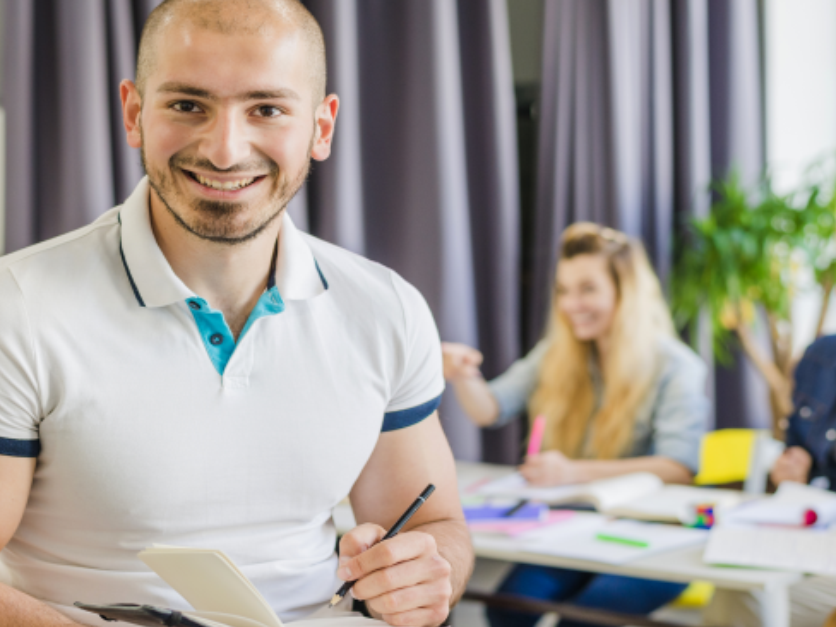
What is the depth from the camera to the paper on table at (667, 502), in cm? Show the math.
Edges: (605, 511), (745, 496)
Physical size across the view: about 28.7 cm
Size in the image = sqrt((745 - 605)^2 + (511 - 496)^2) = 141 px
Focal length: about 1220 px
Depth = focal length * physical size / size in the image = 1220 * 28.7 / 141 = 248.3 cm
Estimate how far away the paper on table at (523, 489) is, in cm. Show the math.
Edges: (478, 487), (575, 499)
Physical size across the view: about 20.8 cm
Size in the image = sqrt((575 - 478)^2 + (499 - 487)^2) = 98 px
Depth = focal length * physical size / size in the image = 1220 * 20.8 / 98 = 258.9 cm
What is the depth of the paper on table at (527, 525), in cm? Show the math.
Edges: (469, 530), (575, 515)
Physical size across the view: about 20.5 cm
Size in the image = sqrt((575 - 469)^2 + (530 - 515)^2) = 107 px
Depth = focal length * physical size / size in the image = 1220 * 20.5 / 107 = 233.7 cm
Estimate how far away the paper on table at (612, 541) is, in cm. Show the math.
Edges: (517, 539), (707, 531)
Physical size across the view: about 35.2 cm
Size in the image = sqrt((707 - 517)^2 + (539 - 531)^2) = 190 px
Depth = focal length * physical size / size in the image = 1220 * 35.2 / 190 = 226.0 cm
